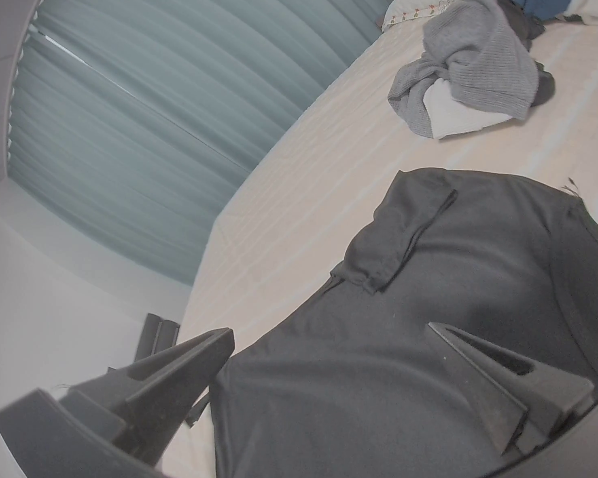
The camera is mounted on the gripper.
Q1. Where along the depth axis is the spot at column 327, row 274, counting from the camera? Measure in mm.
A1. I'd say 291 millimetres.

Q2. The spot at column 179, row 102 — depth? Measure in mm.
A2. It's roughly 1138 millimetres from the lens.

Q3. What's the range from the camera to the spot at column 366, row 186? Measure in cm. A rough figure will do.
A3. About 31 centimetres.

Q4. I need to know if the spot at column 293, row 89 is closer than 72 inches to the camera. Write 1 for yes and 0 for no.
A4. 1

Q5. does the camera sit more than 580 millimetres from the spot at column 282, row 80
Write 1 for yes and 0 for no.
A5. 1

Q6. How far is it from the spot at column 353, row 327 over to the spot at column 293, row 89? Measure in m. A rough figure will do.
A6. My estimate is 1.39 metres.

